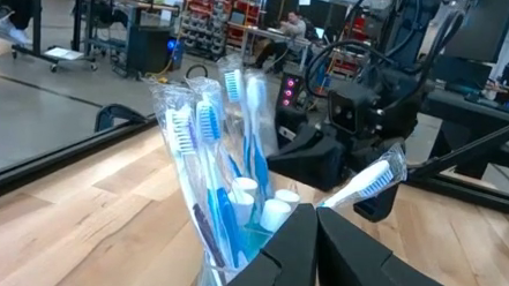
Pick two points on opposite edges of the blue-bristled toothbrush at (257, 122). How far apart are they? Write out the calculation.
True span ≈ 11.7 cm
Opposite edges: (255, 76), (262, 198)
Apparent span = √((262 − 255)² + (198 − 76)²) = 122 px
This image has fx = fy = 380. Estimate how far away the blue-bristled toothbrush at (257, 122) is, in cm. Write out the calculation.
Distance = focal length × true span / apparent span = 380 × 11.7 / 122 = 36.4 cm
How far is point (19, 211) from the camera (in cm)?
38.6
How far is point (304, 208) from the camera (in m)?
0.11
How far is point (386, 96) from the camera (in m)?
0.41
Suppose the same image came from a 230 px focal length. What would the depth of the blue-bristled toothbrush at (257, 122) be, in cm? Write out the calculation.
Distance = focal length × true span / apparent span = 230 × 11.7 / 122 = 22.1 cm
